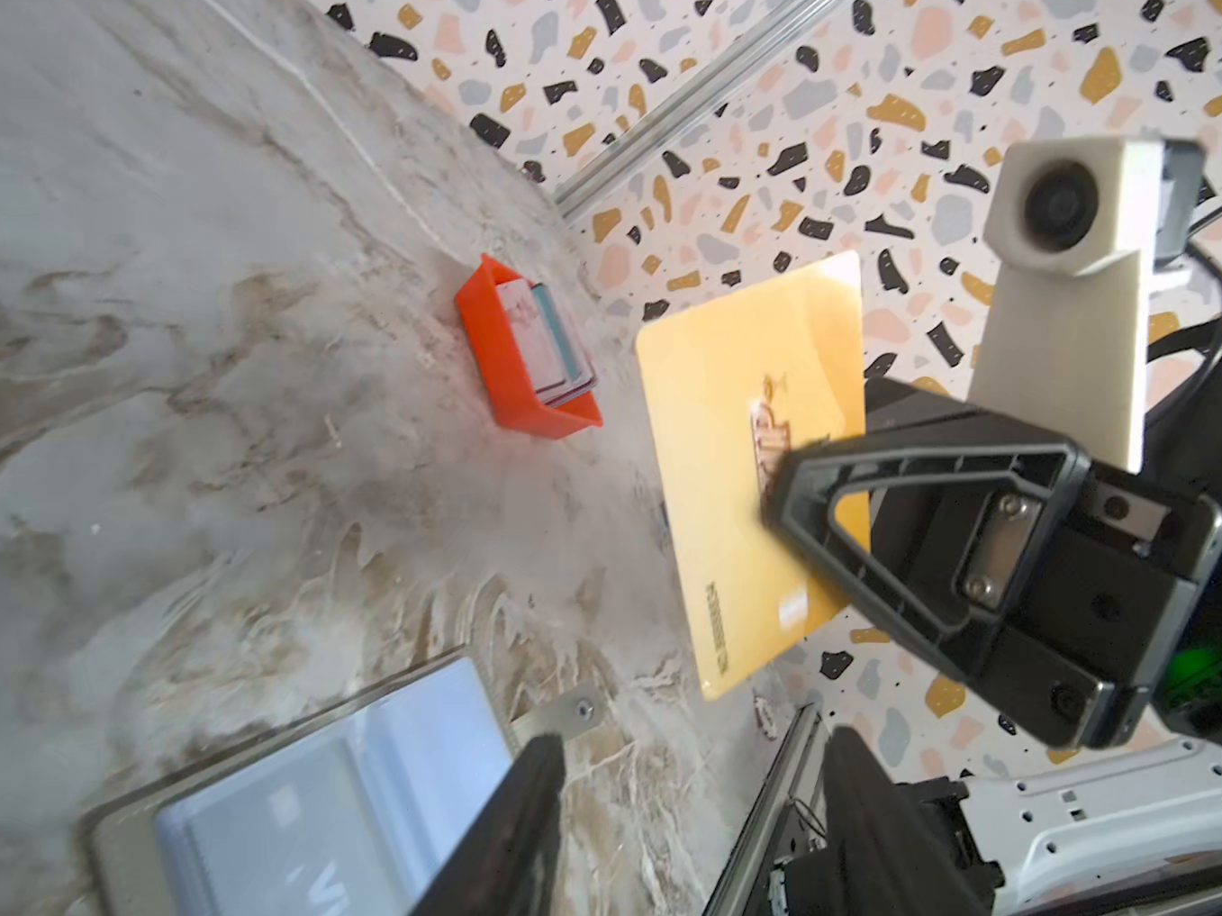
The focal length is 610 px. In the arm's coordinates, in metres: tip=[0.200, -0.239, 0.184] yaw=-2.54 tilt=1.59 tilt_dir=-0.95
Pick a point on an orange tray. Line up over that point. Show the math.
Orange tray: at (506, 382)
Where the gripper would land: below the image
Offset right in the image ≈ -0.012 m
Offset up in the image ≈ 0.344 m
Image right, in the arm's axes = (cos(yaw), sin(yaw)) = (cos(-2.54), sin(-2.54)) = (-0.824, -0.566)
Image up, in the arm's axes = (-sin(yaw), cos(yaw)) = (0.566, -0.824)
Move = offset right × image right + offset up × image up = -0.012 × (-0.824, -0.566) + 0.344 × (0.566, -0.824) = (0.205, -0.277) m
New position = tip + move = (0.200, -0.239) + (0.205, -0.277) = (0.405, -0.516) m
Length of the move = √(0.205² + (-0.277)²) = 0.345 m
Lined up already (within 0.02 m)? 0.345 ≥ 0.02, so no
